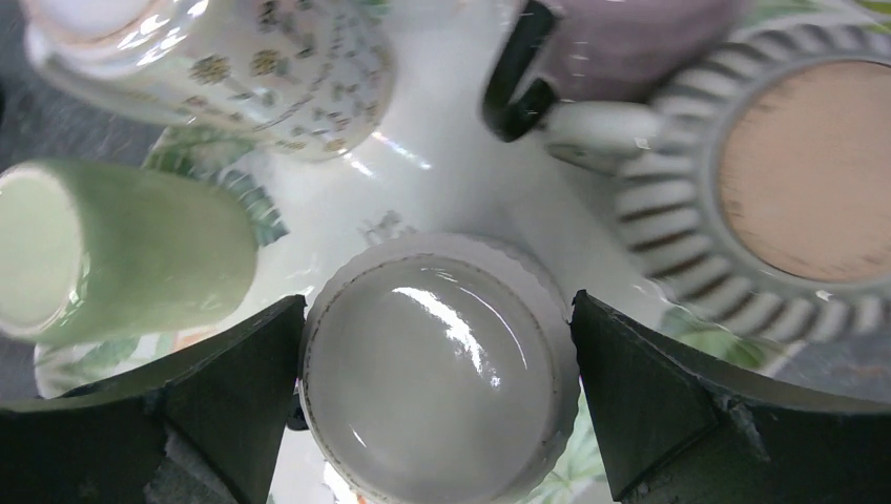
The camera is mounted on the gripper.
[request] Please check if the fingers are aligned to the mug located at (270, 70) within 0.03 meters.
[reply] No
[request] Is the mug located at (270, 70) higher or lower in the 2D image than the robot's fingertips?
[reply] Higher
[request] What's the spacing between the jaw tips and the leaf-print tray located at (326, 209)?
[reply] About 12.2 centimeters
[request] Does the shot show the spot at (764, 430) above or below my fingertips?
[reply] Below
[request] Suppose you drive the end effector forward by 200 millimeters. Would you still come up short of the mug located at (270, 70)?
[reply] No
